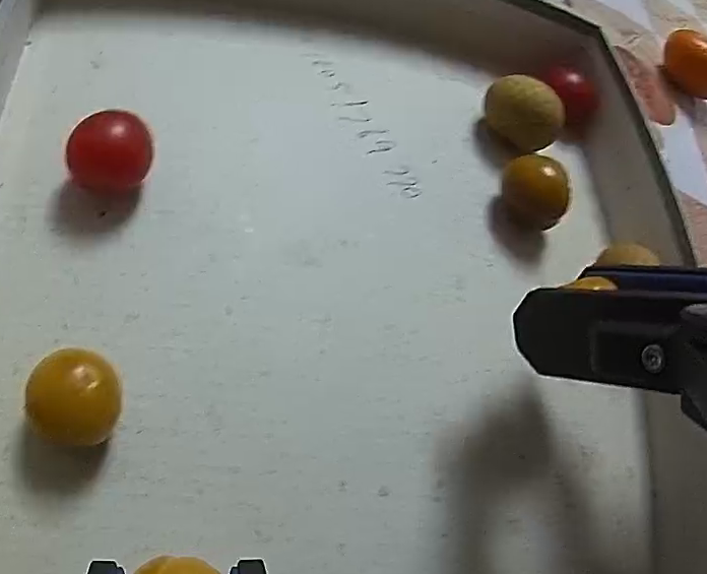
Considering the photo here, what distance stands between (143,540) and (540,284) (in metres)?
0.14

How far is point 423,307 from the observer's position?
170 mm

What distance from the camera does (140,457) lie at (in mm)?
128

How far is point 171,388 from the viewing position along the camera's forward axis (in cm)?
13.7

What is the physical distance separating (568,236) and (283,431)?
4.80 inches

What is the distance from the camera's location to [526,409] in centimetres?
16.7

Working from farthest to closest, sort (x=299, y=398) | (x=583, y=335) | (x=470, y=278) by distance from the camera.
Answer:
(x=470, y=278) → (x=299, y=398) → (x=583, y=335)

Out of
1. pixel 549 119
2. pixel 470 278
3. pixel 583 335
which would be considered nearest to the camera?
pixel 583 335

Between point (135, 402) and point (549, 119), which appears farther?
point (549, 119)

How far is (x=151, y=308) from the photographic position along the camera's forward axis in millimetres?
145

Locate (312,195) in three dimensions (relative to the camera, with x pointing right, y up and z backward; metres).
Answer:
(-0.011, 0.026, -0.176)

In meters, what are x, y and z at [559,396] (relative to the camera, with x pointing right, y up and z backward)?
(0.061, -0.028, -0.173)

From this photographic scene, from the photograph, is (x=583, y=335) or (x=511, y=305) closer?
(x=583, y=335)

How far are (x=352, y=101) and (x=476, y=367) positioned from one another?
93mm

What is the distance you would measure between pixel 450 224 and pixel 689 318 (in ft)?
0.32

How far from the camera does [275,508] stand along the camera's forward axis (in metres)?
0.13

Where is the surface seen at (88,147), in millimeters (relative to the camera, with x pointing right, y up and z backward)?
(-62, 36, -142)

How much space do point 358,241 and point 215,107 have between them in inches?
2.33

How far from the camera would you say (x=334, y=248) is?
0.555 feet

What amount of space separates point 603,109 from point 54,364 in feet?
0.69

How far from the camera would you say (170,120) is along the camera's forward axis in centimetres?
17.5

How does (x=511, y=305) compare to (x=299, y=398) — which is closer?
(x=299, y=398)

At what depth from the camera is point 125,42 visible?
0.19 metres
